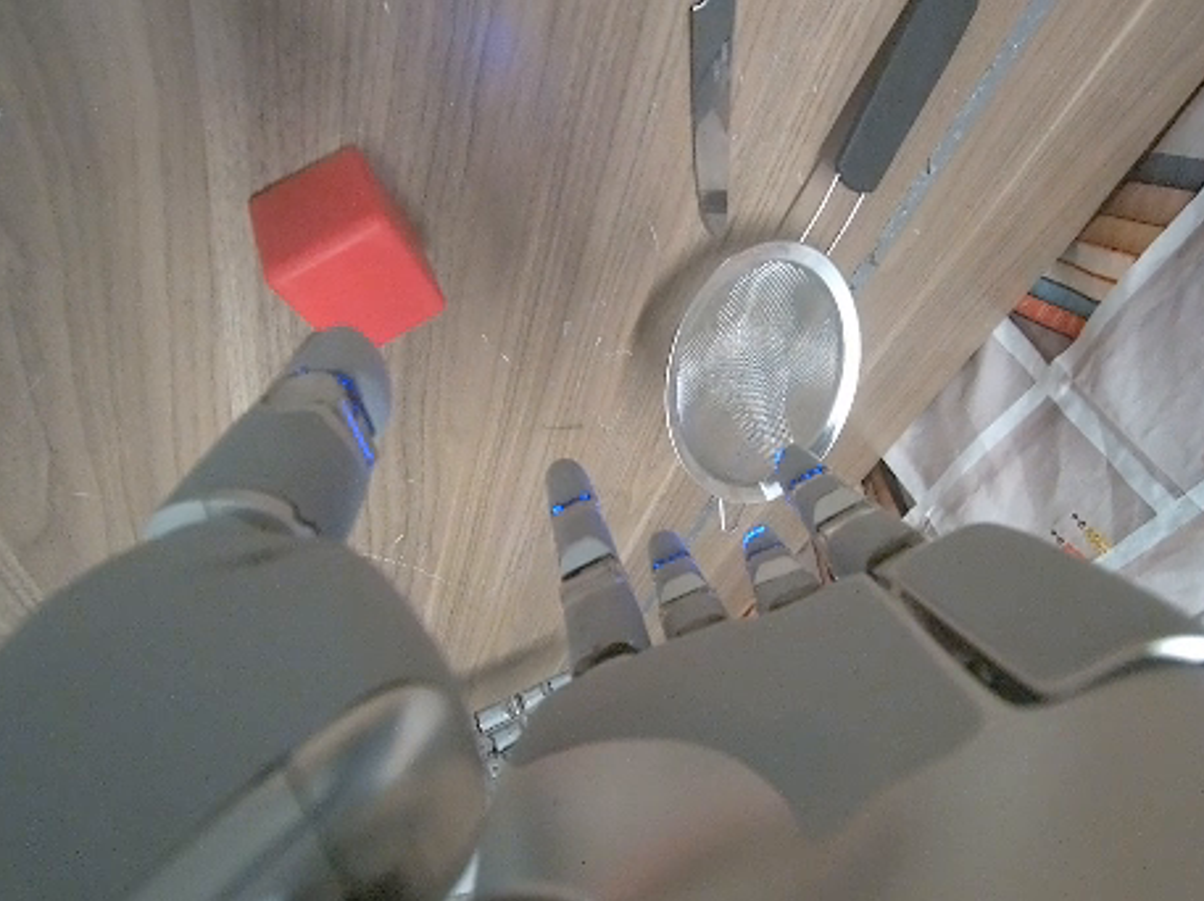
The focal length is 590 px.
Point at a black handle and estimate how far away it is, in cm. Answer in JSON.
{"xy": [920, 46], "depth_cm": 27.3}
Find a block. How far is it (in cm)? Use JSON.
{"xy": [346, 270], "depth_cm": 18.9}
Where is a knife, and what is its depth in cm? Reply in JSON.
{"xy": [715, 177], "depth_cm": 28.5}
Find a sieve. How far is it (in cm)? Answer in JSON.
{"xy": [762, 364], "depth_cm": 36.3}
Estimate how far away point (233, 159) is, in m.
0.189
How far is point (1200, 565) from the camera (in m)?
0.480
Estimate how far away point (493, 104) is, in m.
0.215
